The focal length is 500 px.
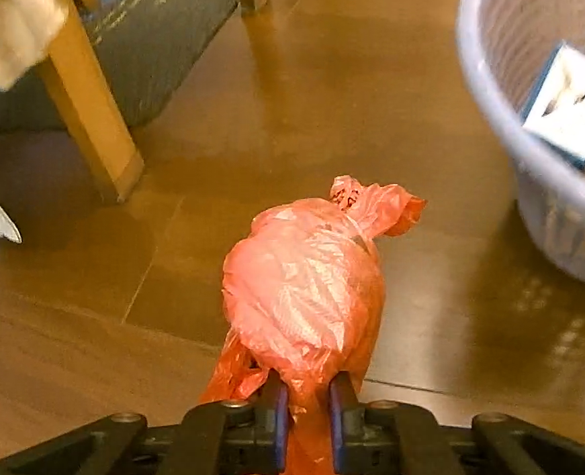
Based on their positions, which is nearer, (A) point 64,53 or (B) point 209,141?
(A) point 64,53

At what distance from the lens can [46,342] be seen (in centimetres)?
40.8

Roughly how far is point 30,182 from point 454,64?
0.531 m

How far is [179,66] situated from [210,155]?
7.73 inches

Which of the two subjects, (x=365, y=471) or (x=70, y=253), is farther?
(x=70, y=253)

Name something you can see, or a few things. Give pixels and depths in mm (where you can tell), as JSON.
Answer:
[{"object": "knotted orange plastic bag", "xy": [305, 291], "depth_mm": 150}, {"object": "basket", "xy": [581, 236]}, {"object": "dark mat", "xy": [164, 29], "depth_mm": 700}]

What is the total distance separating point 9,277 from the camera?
463 millimetres

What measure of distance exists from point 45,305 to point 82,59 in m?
0.231

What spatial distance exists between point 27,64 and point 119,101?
0.932 feet

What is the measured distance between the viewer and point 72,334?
0.409 m

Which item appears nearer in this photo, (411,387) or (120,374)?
(411,387)

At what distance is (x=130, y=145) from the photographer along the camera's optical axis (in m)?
0.485

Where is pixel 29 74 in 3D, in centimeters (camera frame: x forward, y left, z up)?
(70.4, 43.2, 27.0)

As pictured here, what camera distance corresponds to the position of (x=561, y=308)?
34.8cm

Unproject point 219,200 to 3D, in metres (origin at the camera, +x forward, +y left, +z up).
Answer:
(0.472, 0.070, 0.035)

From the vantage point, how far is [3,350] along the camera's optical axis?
1.347 ft

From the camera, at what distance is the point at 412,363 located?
346 millimetres

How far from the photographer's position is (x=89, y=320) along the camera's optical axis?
414 millimetres
